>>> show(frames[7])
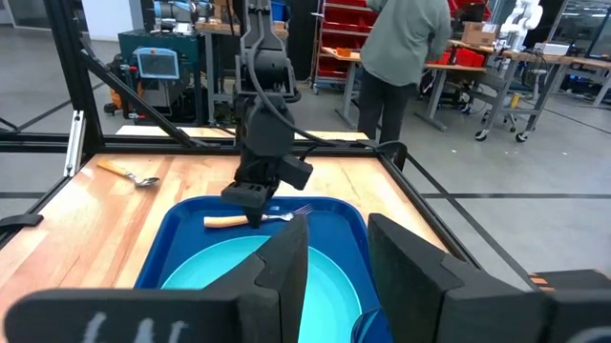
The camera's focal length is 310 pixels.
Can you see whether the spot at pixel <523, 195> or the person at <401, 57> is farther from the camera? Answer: the spot at pixel <523, 195>
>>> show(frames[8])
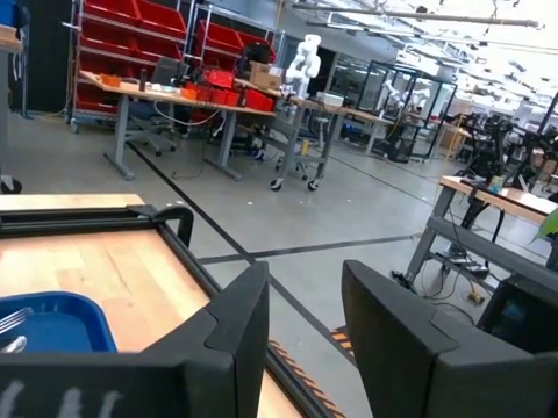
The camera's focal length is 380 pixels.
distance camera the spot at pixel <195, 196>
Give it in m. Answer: 3.05 m
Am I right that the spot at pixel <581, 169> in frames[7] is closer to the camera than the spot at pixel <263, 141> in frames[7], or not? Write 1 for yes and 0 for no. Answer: 0
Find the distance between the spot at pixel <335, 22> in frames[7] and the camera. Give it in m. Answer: 3.66 m
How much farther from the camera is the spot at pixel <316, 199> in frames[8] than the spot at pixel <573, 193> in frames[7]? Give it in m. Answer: 1.36 m
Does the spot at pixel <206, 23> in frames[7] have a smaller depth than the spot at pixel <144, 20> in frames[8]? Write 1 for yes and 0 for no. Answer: 1
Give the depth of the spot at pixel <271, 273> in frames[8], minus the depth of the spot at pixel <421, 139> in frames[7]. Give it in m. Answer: -0.87 m
